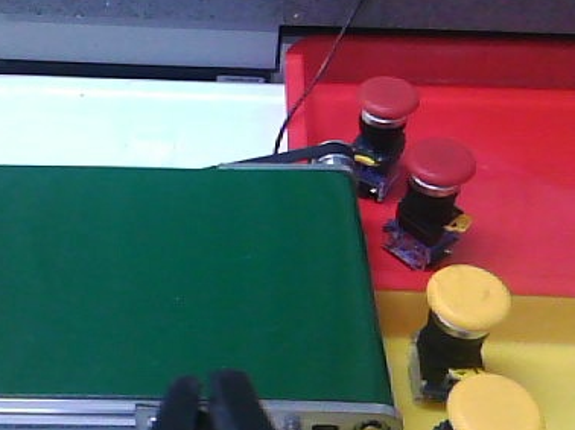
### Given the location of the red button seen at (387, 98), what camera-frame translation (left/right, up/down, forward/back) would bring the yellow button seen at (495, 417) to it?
left 0.6cm / up 15.5cm / forward 15.2cm

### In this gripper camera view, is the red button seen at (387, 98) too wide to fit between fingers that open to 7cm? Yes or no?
no

